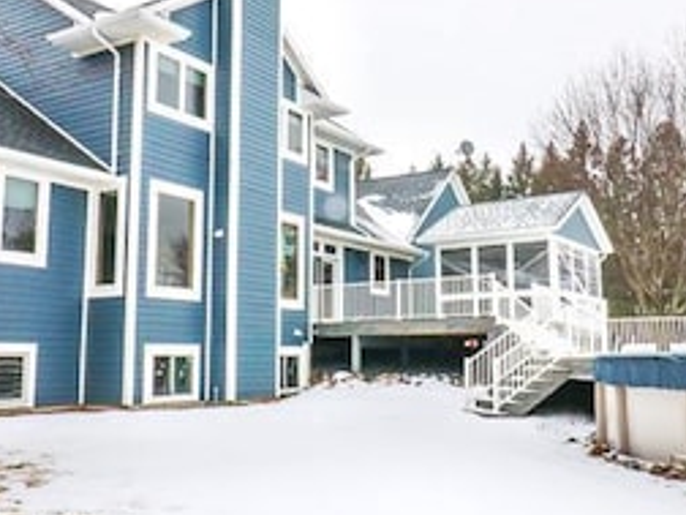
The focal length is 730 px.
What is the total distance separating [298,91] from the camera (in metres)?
16.5

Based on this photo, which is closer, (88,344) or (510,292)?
(88,344)

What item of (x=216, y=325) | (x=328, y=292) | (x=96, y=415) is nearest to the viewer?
(x=96, y=415)

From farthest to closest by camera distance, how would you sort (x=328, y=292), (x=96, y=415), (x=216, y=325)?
1. (x=328, y=292)
2. (x=216, y=325)
3. (x=96, y=415)

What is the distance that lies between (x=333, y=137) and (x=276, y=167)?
498 cm

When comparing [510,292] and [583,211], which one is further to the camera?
[583,211]

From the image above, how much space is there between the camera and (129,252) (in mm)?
12282

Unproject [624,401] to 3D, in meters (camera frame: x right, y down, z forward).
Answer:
(3.35, 1.71, 8.43)

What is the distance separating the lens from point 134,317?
12.1 meters

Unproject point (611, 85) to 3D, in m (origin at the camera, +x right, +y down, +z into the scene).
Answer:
(8.35, -5.31, 22.16)

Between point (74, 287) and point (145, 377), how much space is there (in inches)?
76.3

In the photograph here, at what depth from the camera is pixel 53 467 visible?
23.2 ft

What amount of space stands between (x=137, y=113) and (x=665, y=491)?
10031 millimetres

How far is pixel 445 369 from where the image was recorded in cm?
1874

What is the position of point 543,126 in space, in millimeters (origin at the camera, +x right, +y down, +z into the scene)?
(6842, -4431, 24391)

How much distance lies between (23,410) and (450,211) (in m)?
15.8

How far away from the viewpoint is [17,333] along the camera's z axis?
11495mm

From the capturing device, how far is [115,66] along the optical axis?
42.3ft

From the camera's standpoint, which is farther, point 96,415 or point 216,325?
point 216,325

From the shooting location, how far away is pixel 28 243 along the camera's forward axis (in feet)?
38.7

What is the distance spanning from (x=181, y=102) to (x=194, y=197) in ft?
5.80

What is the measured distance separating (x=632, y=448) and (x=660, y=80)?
16204 mm

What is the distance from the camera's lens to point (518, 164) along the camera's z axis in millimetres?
42381
